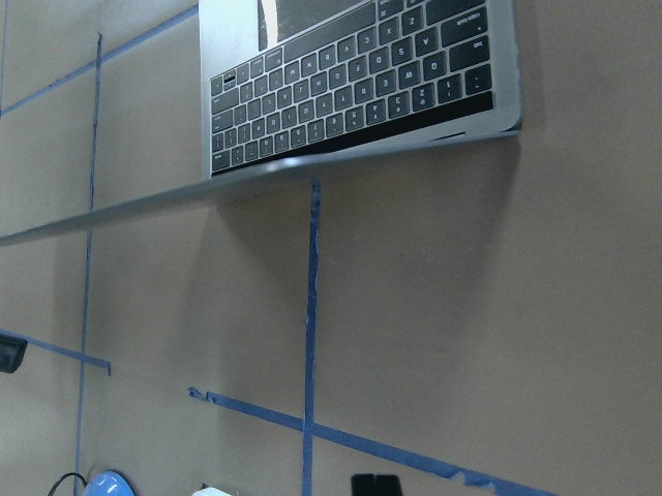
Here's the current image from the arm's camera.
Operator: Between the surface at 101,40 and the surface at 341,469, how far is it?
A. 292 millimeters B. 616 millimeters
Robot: B
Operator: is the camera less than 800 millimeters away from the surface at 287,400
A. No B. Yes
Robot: B
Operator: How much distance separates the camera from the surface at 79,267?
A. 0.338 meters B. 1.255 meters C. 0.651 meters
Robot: C
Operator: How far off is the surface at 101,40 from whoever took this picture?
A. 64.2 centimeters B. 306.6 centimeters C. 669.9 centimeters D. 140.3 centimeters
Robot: A
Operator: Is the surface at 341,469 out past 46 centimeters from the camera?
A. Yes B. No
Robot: B
